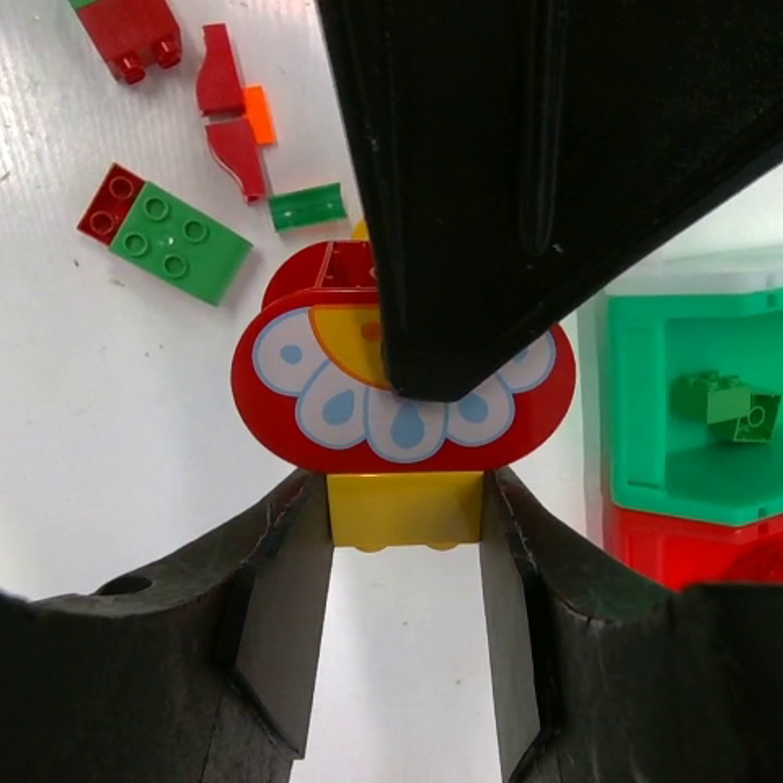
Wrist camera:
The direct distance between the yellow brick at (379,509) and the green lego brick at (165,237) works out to 17.5 centimeters.
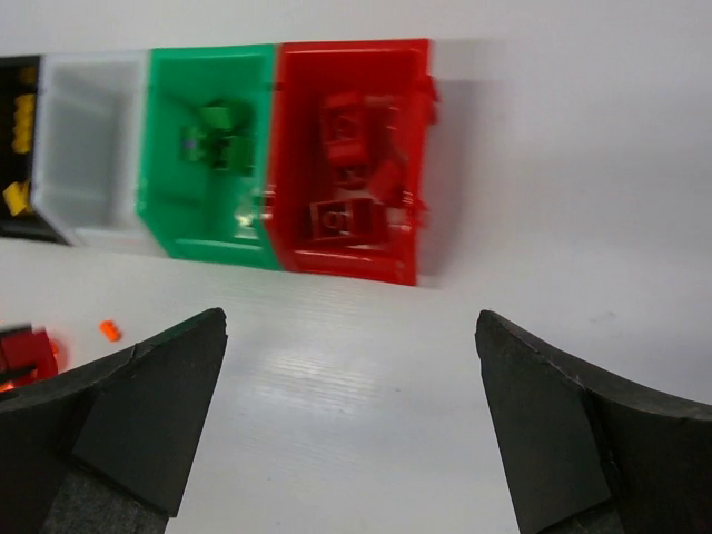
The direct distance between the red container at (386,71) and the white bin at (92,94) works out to 30.1 centimeters.
